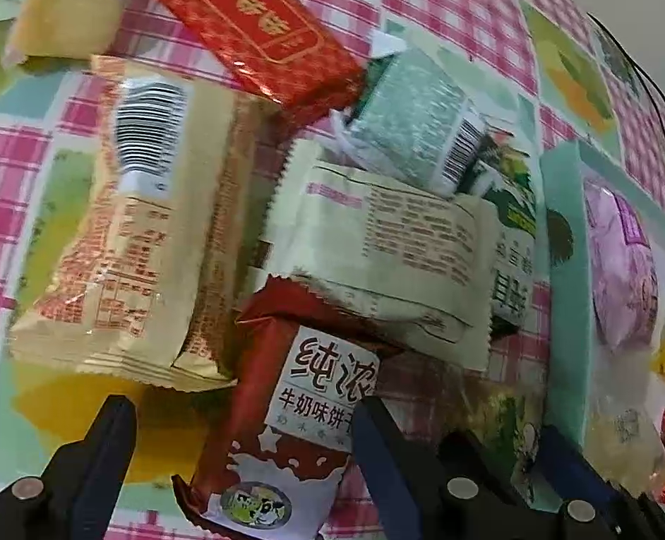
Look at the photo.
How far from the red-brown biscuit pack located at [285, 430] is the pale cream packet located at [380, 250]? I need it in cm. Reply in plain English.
Straight-line distance, the pale cream packet located at [380, 250] to the red-brown biscuit pack located at [285, 430]: 6.4 cm.
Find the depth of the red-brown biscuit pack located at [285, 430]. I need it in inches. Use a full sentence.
From the lens, the red-brown biscuit pack located at [285, 430] is about 4.5 in away.
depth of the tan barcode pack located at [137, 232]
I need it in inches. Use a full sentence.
The tan barcode pack located at [137, 232] is at a depth of 3.9 in.
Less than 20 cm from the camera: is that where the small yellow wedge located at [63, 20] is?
Yes.
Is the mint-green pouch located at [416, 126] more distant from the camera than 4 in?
Yes.
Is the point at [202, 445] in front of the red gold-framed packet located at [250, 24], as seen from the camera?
Yes.
